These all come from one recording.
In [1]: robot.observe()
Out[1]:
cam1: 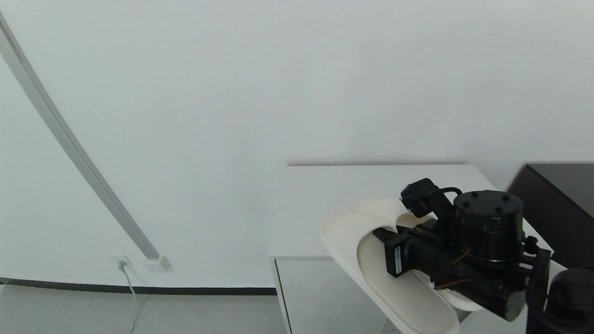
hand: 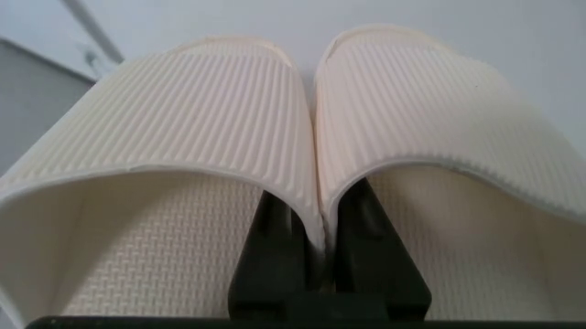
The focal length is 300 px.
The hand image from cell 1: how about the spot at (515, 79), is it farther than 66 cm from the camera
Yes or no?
No
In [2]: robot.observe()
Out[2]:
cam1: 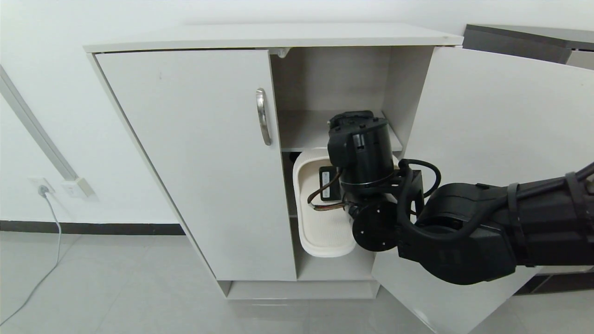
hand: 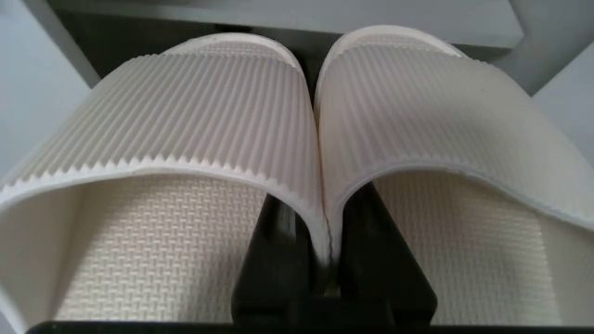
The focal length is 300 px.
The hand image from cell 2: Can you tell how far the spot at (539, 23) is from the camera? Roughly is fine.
Depth: 27 cm.
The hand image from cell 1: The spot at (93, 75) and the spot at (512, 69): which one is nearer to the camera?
The spot at (512, 69) is the nearer one.
